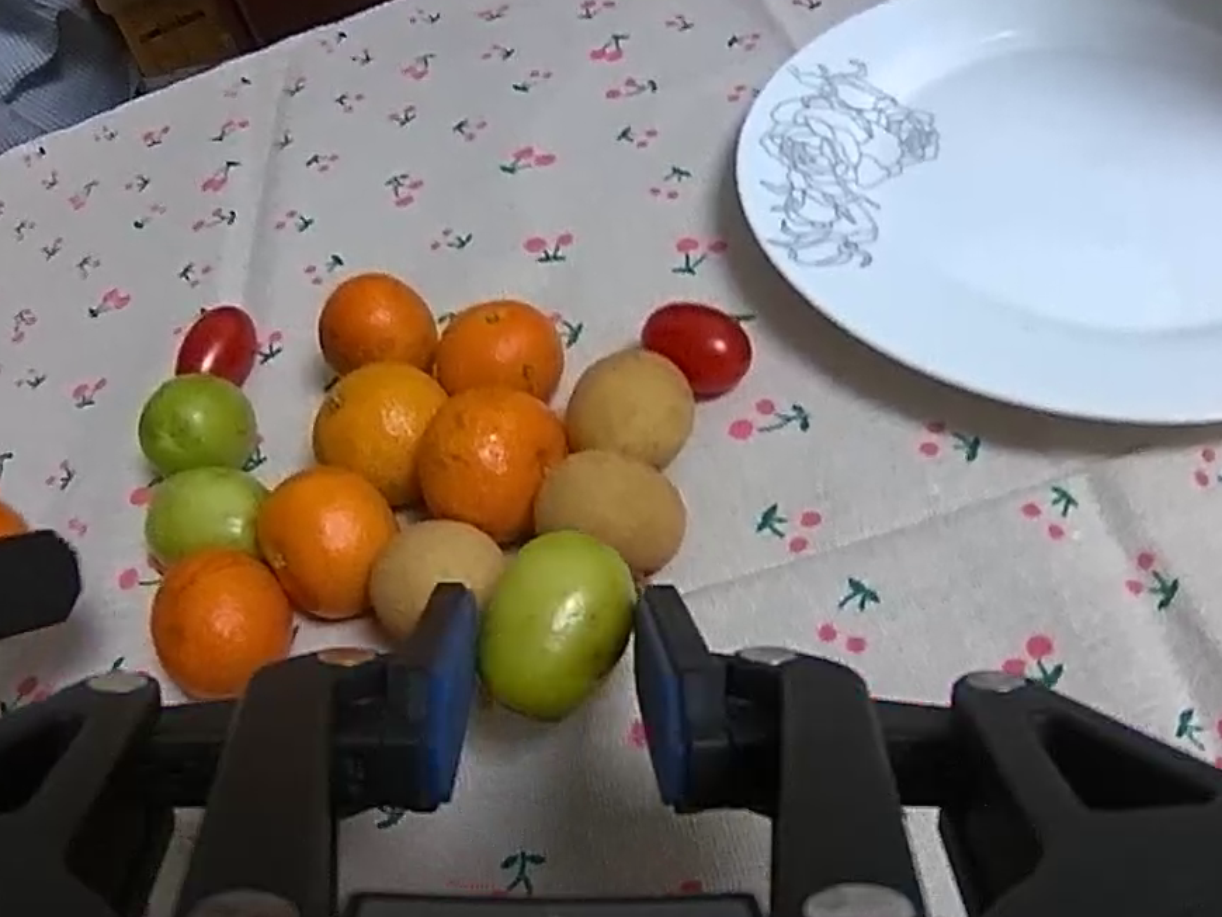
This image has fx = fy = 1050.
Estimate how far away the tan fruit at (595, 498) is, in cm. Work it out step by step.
Actual size ≈ 2.9 cm
Edges: (547, 477), (683, 538)
Apparent size = √((683 - 547)² + (538 - 477)²) = 149 px
Depth = focal length × actual size / apparent size = 1050 × 2.9 / 149 = 20.4 cm
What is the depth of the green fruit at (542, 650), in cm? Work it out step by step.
Actual size ≈ 2.7 cm
Edges: (513, 710), (597, 541)
Apparent size = √((597 - 513)² + (710 - 541)²) = 189 px
Depth = focal length × actual size / apparent size = 1050 × 2.7 / 189 = 15.0 cm
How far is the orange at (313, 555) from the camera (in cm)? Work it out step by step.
Actual size ≈ 3.0 cm
Edges: (296, 603), (346, 470)
Apparent size = √((346 - 296)² + (603 - 470)²) = 142 px
Depth = focal length × actual size / apparent size = 1050 × 3.0 / 142 = 22.2 cm
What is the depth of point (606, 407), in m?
0.216
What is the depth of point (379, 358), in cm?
25.3
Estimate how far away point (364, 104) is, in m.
0.384
